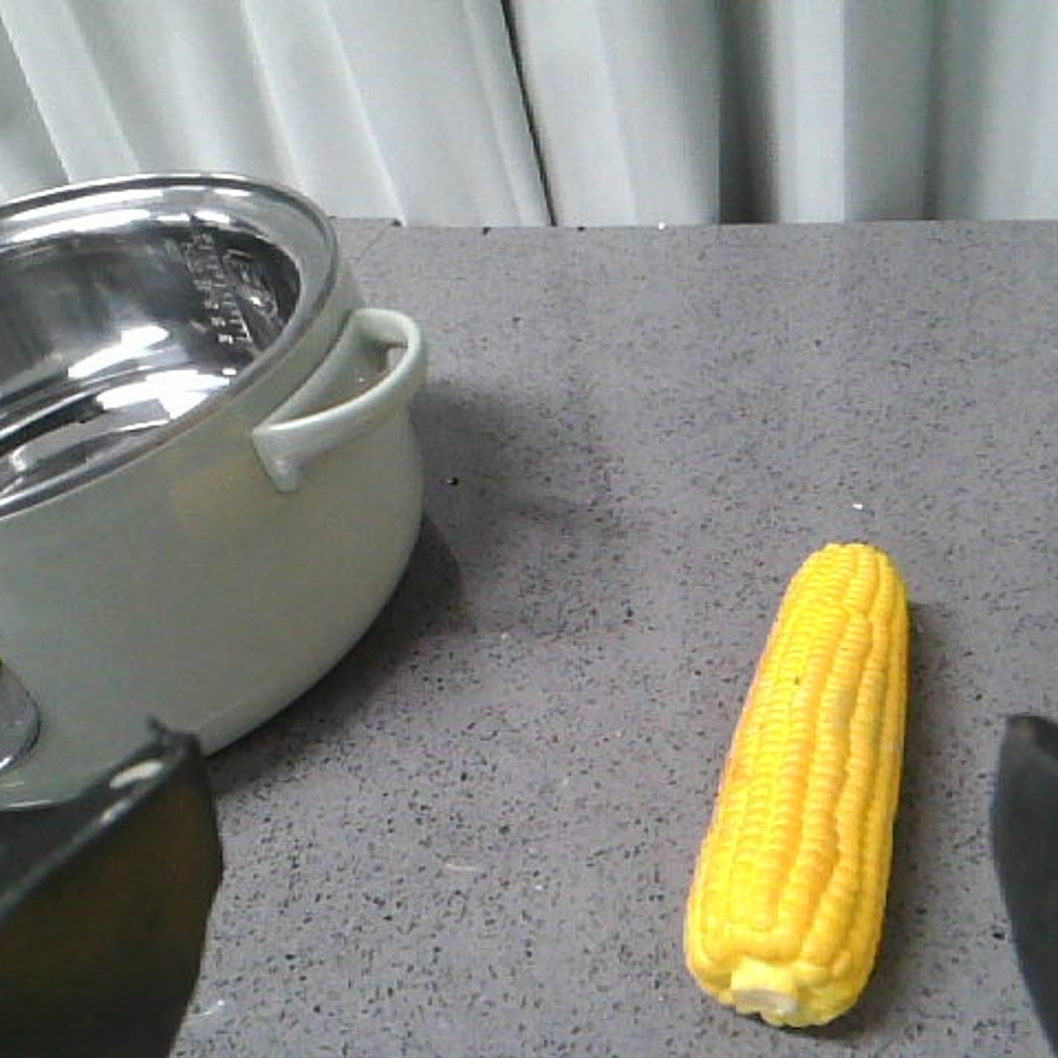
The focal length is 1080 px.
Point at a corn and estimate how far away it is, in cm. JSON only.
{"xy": [787, 898], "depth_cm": 26.3}
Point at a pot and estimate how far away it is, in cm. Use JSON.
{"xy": [155, 472], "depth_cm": 30.9}
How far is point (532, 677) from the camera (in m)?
0.392
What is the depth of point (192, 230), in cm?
44.7
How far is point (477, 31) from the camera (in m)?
0.618
